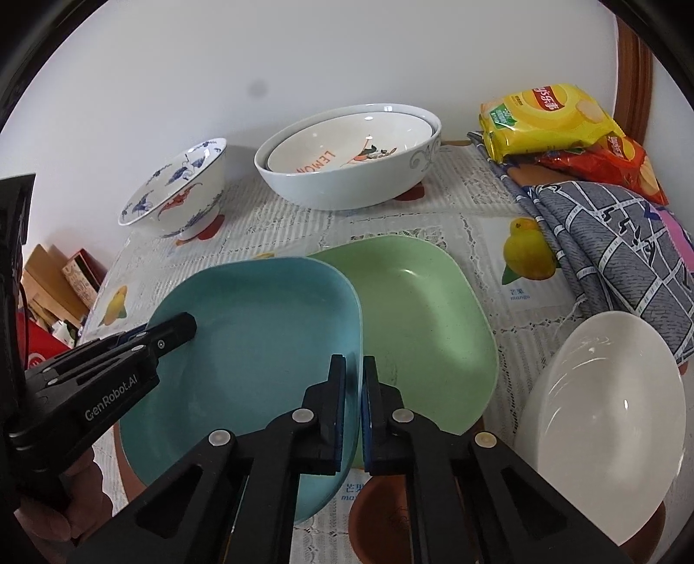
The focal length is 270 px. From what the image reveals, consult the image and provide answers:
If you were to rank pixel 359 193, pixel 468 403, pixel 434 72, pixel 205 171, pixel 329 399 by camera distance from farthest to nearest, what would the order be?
1. pixel 434 72
2. pixel 205 171
3. pixel 359 193
4. pixel 468 403
5. pixel 329 399

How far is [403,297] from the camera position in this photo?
0.615 ft

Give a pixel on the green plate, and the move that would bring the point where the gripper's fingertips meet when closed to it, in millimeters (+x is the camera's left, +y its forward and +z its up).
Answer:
(425,313), offset (-49, 48, 25)

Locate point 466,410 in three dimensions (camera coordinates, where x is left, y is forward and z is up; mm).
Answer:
(-57, 118, -58)

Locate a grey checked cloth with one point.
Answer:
(607, 251)

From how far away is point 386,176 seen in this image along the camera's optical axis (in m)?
0.196

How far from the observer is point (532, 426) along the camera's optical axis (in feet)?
0.259

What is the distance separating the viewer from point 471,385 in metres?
0.129

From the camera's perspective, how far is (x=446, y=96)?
285 millimetres

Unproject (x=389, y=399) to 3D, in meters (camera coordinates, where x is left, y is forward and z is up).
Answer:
(-0.013, 0.087, -0.036)

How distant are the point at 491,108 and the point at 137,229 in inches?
17.69

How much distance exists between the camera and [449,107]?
0.977ft

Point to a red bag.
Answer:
(607, 165)

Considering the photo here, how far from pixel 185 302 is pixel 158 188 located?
0.295 m

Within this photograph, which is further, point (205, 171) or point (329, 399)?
point (205, 171)

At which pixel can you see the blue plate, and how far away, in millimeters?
[260, 347], 156 millimeters

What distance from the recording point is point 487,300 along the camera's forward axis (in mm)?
173

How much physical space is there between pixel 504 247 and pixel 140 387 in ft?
0.877

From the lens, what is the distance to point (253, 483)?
4.7cm

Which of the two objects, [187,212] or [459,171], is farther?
[459,171]

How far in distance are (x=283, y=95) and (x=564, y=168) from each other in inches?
15.03
